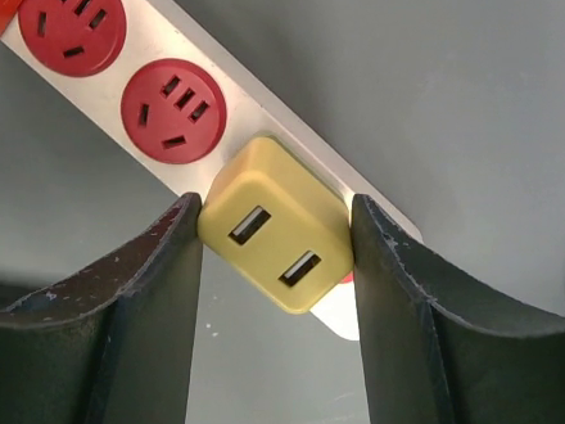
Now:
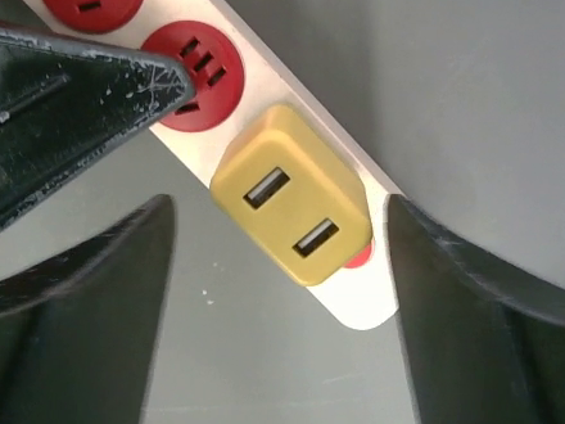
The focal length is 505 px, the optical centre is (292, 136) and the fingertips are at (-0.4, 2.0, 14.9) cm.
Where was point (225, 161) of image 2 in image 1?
[212, 194]
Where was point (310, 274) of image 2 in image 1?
[297, 302]
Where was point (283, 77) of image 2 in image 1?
[263, 106]
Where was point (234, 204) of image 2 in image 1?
[220, 242]
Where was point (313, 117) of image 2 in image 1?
[296, 143]
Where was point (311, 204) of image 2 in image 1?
[293, 238]
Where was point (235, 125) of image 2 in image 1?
[221, 155]
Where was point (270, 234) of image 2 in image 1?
[256, 268]
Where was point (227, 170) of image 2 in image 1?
[212, 207]
